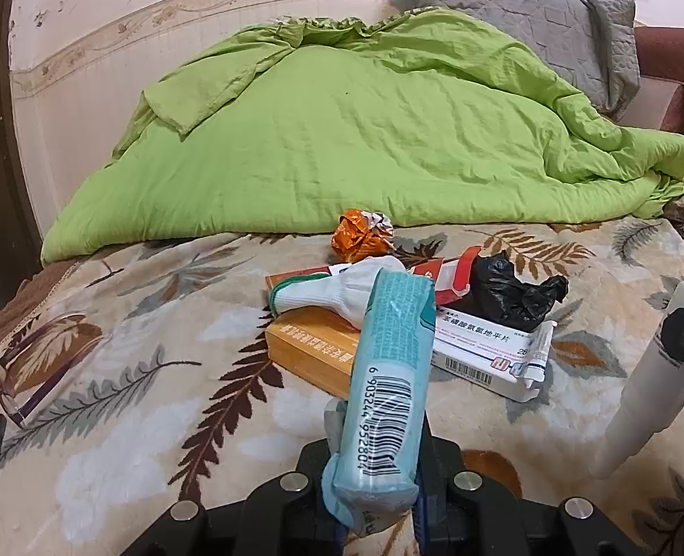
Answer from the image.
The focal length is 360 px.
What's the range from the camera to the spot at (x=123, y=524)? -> The spot at (x=123, y=524) lies at roughly 13.9 centimeters from the camera.
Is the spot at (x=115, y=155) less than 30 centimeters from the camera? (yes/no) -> No
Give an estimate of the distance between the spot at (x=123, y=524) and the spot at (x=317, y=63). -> The estimated distance from the spot at (x=317, y=63) to the spot at (x=123, y=524) is 71.1 centimeters.
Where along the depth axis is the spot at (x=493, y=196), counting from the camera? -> The spot at (x=493, y=196) has a depth from the camera of 49.0 centimeters.
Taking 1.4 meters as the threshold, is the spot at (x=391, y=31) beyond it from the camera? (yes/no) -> No
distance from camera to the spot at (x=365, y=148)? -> The spot at (x=365, y=148) appears at a camera distance of 54.4 centimeters.
